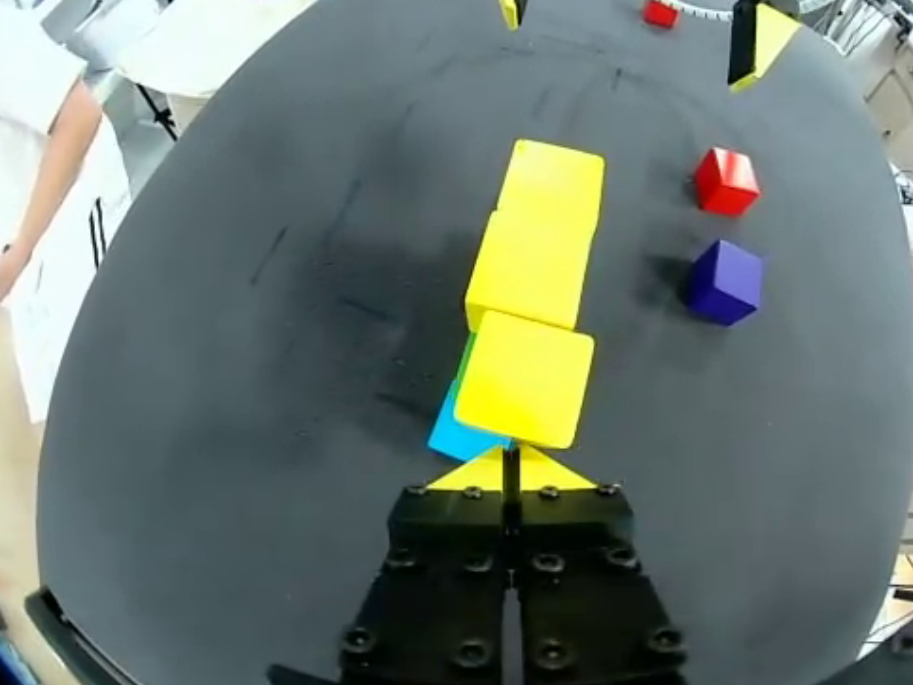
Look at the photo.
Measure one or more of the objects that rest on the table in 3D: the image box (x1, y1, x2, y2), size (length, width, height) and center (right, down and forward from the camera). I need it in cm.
1. purple cube: [684, 240, 764, 325]; [3.6, 3.5, 3.1]; [14.2, -2.7, 17.8] cm

